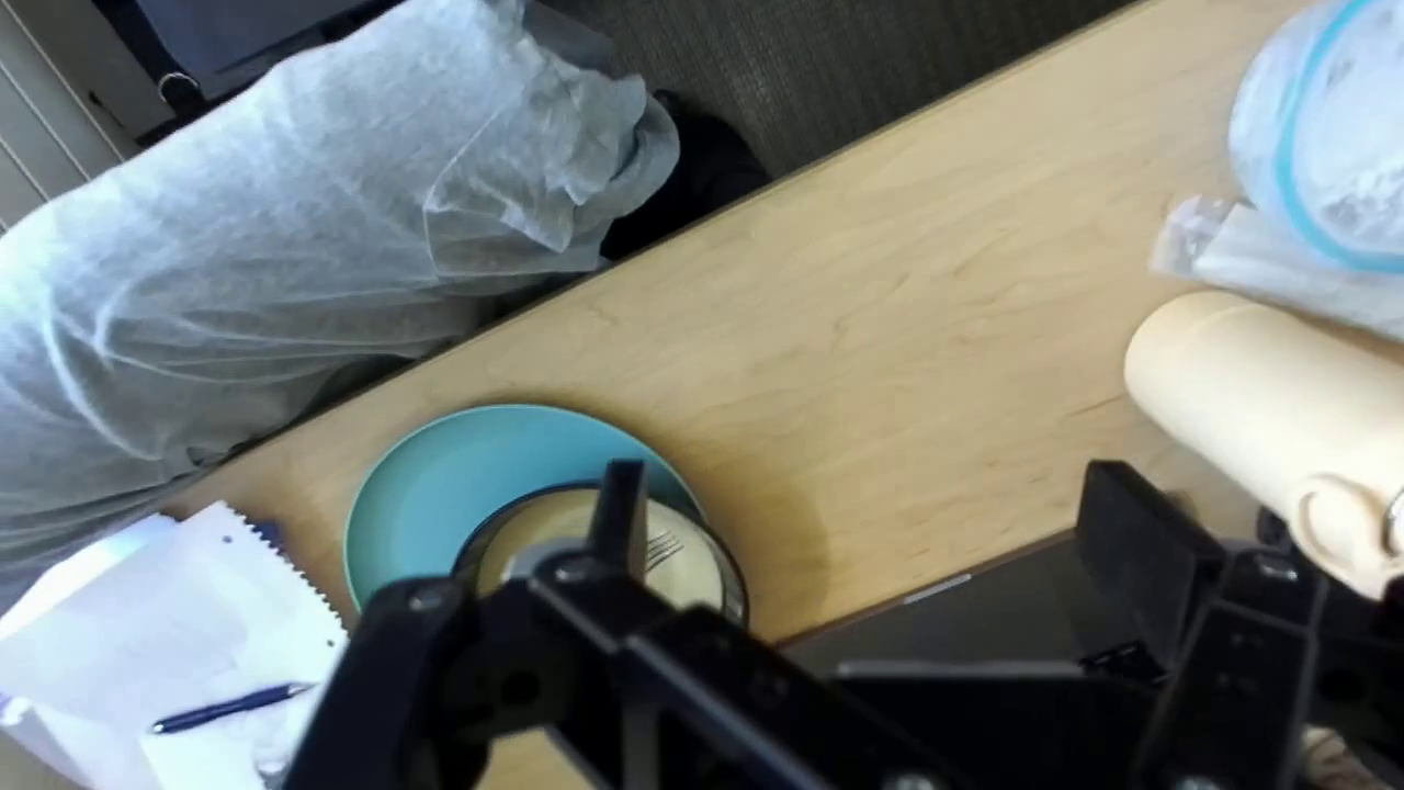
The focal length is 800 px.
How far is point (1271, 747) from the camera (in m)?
0.074
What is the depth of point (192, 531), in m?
0.543
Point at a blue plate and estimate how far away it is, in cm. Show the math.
Pixel: (489, 453)
Edge pixels: (346, 526), (649, 449)
Size in the image = √((649 − 346)² + (526 − 449)²) = 313 px
Real size ≈ 21.8 cm
Depth = focal length × real size ÷ size in the image = 800 × 21.8 ÷ 313 = 55.7 cm
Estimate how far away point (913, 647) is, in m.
0.612
